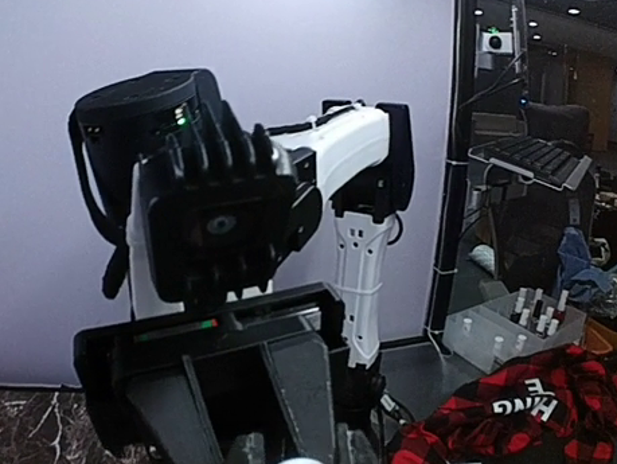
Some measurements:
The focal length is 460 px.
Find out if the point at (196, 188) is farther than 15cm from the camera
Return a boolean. False
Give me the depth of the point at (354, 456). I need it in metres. 0.082m.
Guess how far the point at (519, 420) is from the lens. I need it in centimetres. 57.8cm.
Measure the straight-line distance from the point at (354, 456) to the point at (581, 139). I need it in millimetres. 1607mm.
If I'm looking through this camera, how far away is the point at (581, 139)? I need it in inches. 53.4in.
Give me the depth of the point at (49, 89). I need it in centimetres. 59.2cm.
